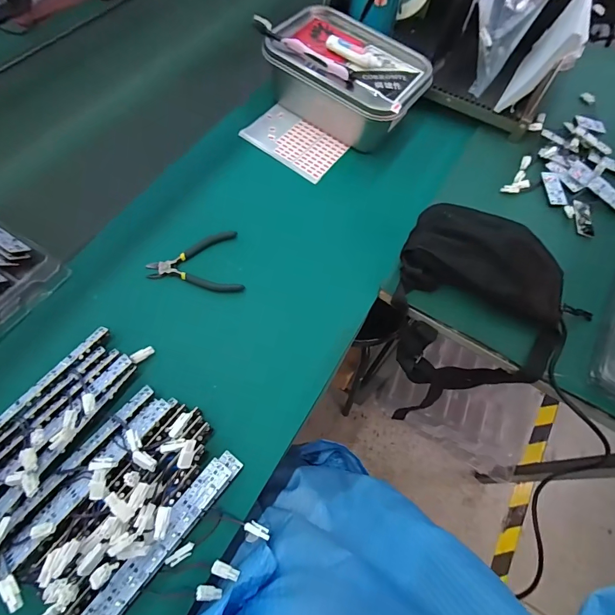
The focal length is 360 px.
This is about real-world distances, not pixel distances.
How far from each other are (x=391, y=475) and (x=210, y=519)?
2.885 ft

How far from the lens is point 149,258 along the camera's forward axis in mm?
477

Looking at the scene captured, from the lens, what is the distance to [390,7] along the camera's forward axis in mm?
646

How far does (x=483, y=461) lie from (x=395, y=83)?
824mm

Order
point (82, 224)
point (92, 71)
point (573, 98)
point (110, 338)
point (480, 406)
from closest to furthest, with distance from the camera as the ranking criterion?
point (110, 338)
point (82, 224)
point (92, 71)
point (573, 98)
point (480, 406)

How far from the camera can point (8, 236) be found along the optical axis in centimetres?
46.3

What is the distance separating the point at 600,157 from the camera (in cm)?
61.2

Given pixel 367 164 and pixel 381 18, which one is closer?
pixel 367 164

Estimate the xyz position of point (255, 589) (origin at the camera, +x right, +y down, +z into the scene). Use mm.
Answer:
(-41, 224, 277)

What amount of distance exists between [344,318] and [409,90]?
36.3cm

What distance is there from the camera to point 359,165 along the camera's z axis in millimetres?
595

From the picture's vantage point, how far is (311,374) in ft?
1.440

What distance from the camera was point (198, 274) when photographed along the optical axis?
0.481 metres

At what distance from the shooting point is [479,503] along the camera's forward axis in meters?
1.051

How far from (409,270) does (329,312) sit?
115 millimetres

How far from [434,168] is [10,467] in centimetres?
66.1

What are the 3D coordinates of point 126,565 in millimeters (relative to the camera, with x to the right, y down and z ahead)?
(-160, 229, 311)

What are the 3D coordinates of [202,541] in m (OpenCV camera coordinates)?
(-0.102, 0.228, 0.342)

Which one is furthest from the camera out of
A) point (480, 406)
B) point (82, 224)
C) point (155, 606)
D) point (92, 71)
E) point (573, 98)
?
point (480, 406)

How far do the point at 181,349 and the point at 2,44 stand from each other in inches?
26.32

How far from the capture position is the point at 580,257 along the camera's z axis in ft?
1.741

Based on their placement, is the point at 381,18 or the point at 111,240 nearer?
the point at 111,240
